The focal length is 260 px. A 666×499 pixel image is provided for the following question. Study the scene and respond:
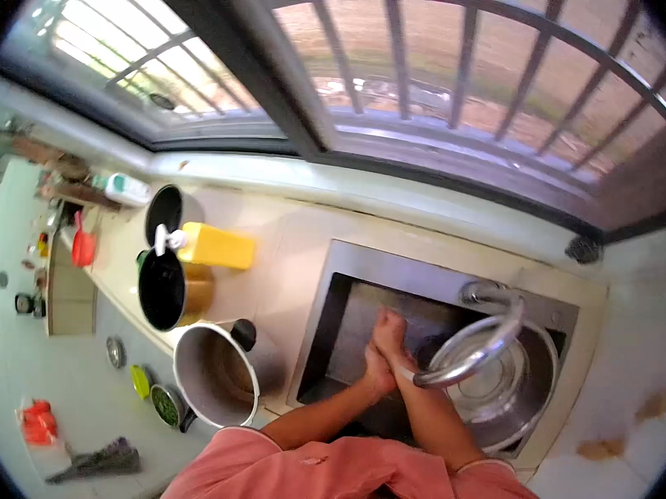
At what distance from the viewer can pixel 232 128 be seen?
68.4 centimetres

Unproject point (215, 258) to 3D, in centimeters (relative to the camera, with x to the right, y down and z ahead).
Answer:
(-25.3, 1.9, 50.9)

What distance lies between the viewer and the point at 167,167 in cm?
74.9

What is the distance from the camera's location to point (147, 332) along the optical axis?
0.708 metres

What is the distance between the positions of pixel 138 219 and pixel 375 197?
954mm

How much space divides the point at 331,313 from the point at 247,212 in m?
0.388

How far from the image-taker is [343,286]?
759 millimetres

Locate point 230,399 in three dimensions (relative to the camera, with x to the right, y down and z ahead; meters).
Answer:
(-0.268, 0.388, 0.543)

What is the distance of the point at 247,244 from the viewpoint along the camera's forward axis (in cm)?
58.5

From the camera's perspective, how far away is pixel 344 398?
432 millimetres

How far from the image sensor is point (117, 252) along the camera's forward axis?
876mm

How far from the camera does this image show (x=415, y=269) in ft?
1.817

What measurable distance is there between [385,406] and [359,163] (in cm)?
55.4

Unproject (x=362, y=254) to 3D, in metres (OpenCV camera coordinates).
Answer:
(0.067, 0.011, 0.581)

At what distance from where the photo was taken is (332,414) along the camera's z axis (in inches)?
15.59
